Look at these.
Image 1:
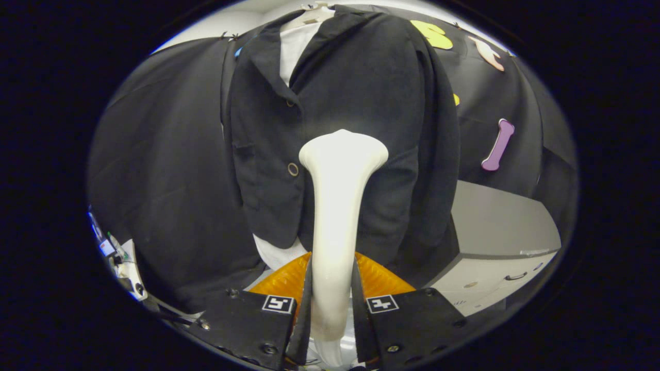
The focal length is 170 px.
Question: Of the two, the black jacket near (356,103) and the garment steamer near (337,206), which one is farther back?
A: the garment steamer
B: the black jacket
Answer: B

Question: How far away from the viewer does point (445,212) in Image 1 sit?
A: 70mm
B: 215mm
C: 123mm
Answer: B

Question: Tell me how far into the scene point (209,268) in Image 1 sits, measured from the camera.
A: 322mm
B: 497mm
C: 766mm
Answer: C

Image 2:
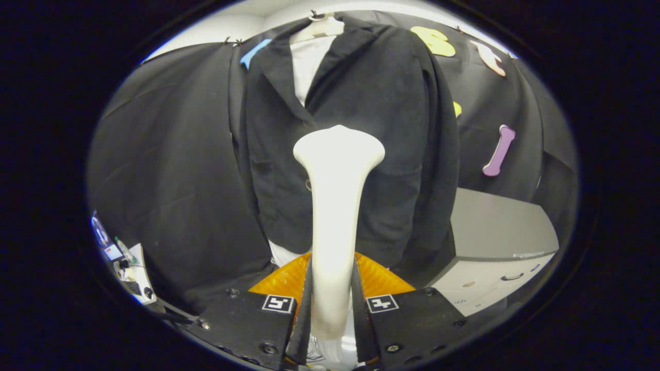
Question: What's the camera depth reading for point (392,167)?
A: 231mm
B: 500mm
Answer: A

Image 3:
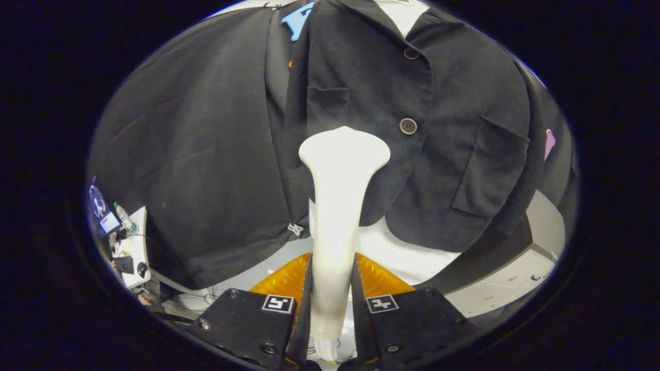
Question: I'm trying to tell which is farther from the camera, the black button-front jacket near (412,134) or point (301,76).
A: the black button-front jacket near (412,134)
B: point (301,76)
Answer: B

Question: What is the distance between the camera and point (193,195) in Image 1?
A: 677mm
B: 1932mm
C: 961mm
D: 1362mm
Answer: A

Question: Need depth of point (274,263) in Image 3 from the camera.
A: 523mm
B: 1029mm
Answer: B

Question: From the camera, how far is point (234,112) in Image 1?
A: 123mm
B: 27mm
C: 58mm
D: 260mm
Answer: D

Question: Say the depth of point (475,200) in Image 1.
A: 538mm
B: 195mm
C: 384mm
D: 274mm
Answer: D

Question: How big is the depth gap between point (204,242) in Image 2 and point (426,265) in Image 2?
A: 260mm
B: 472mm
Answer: B

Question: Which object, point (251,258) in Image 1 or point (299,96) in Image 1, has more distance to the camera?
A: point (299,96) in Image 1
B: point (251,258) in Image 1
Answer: B

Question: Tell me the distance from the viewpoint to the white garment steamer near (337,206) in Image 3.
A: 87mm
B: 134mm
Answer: B

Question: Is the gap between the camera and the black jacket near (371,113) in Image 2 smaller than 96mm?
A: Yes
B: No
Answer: B

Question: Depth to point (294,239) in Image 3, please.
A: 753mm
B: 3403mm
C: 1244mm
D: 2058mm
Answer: C

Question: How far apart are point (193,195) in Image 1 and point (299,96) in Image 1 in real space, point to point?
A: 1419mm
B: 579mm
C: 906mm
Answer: C

